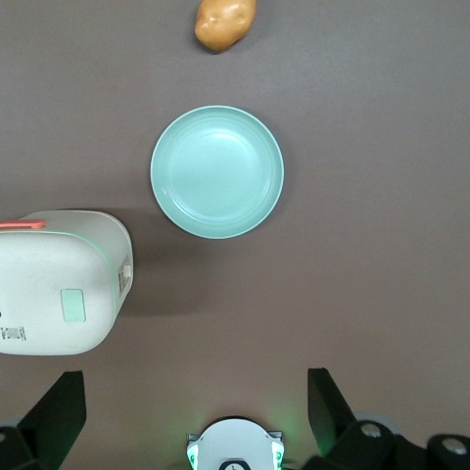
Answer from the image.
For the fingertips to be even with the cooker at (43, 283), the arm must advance 28.6cm.
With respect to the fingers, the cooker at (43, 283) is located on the left.
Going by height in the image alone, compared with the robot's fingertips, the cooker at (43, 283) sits higher.
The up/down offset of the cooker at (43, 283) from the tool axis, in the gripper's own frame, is 4.0cm down.
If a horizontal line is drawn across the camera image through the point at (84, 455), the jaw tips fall above it.
